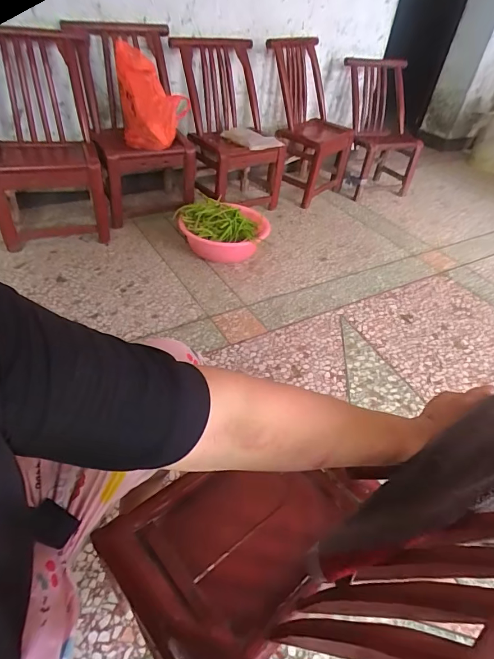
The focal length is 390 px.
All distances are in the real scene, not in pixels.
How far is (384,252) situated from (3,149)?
5.367ft

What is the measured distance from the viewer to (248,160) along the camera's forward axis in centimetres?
178.0

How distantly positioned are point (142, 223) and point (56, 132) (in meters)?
0.457

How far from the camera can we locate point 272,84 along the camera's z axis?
190.9cm

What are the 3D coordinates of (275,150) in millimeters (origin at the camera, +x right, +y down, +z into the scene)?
(137, -852, 1835)

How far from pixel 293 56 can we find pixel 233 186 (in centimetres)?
68.1

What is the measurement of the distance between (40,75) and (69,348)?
155.2 centimetres

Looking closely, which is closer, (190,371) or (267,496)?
(190,371)

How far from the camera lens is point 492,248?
2009mm

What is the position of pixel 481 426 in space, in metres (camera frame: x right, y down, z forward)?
(0.226, 0.094, 0.373)

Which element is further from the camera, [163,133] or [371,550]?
[163,133]

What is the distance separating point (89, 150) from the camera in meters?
1.411

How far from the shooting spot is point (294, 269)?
5.233ft

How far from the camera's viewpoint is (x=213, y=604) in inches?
18.84

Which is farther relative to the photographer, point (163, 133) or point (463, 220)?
point (463, 220)

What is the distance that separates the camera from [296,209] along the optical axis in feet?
6.823

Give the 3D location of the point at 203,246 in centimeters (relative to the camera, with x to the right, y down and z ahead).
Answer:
(-16.7, -32.1, 148.7)

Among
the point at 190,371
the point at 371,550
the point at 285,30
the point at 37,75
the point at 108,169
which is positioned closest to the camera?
the point at 190,371

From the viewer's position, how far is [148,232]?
166.9 cm

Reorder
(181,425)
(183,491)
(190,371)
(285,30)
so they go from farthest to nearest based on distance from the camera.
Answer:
(285,30) → (183,491) → (190,371) → (181,425)

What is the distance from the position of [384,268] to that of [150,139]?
43.35 inches

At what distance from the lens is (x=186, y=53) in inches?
58.01

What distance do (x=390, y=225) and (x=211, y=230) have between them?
1100mm
